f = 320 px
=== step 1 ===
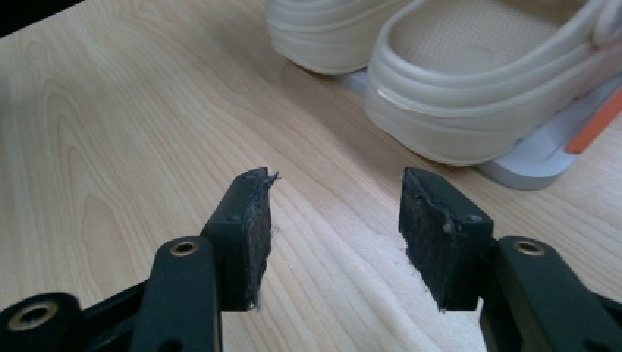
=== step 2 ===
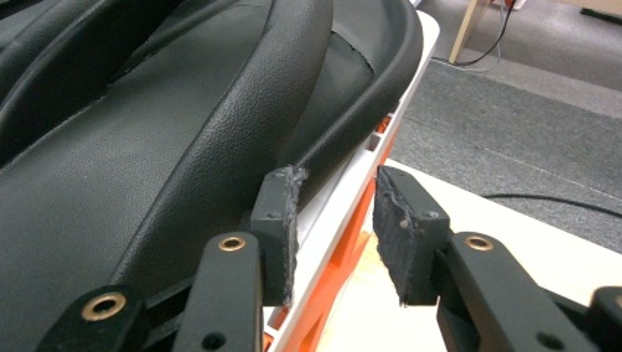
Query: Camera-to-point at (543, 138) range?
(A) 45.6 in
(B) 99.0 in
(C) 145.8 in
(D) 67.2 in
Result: (A)
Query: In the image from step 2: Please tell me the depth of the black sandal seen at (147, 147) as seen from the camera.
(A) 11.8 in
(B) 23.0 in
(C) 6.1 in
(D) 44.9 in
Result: (C)
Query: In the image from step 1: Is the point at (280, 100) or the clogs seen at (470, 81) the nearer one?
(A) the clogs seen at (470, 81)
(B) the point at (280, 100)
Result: (A)
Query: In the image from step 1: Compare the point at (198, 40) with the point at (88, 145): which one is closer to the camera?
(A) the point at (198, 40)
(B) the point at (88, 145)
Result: (B)
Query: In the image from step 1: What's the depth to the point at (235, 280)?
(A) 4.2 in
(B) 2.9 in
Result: (B)
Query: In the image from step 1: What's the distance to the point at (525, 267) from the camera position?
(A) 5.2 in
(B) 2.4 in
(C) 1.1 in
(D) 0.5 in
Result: (B)
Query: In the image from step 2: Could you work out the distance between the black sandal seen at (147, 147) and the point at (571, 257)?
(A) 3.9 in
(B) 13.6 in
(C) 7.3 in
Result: (B)
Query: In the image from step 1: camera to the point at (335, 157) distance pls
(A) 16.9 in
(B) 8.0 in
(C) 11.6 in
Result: (B)
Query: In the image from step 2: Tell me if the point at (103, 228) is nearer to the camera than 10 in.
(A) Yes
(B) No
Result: (A)
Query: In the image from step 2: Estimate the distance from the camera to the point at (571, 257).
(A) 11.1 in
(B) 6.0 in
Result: (A)
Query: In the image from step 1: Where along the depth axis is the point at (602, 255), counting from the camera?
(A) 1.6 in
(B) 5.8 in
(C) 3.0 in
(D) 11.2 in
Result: (B)
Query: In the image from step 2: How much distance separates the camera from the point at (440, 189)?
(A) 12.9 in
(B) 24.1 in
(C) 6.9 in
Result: (A)
